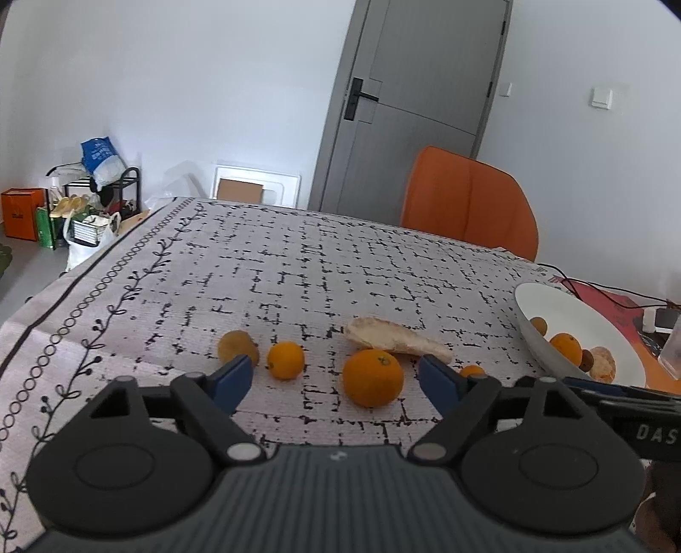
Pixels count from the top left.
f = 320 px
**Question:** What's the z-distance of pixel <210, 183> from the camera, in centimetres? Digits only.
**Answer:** 155.9

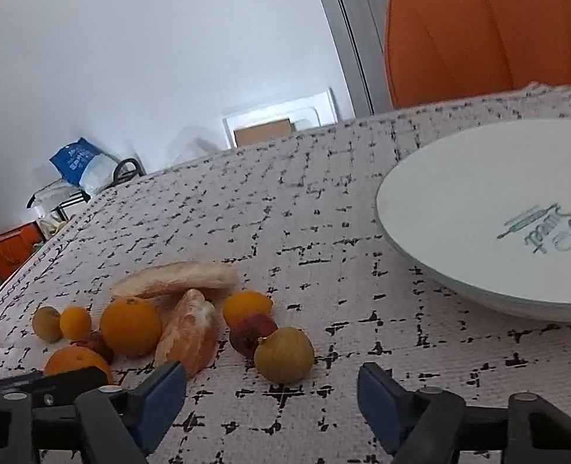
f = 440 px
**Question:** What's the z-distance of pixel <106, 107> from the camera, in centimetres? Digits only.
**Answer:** 184.5

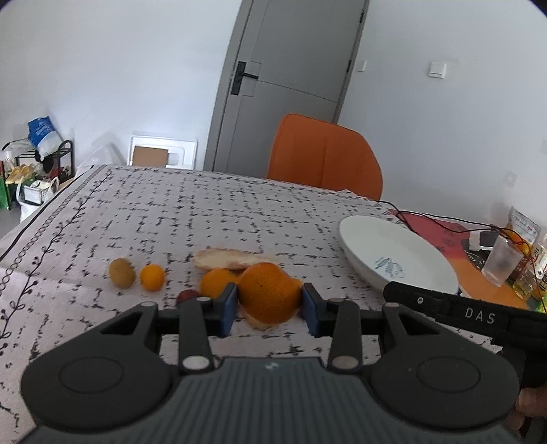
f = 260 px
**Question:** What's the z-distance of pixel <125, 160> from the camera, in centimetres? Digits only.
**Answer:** 148.4

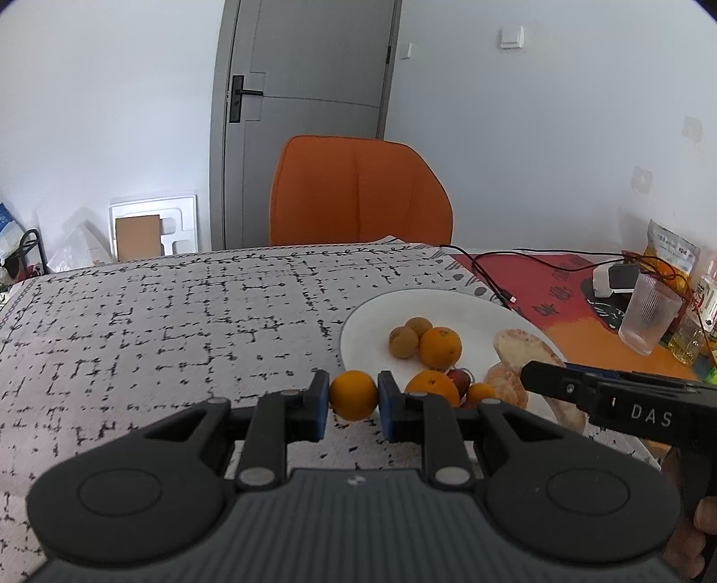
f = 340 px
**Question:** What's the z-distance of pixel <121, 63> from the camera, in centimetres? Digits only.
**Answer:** 92.7

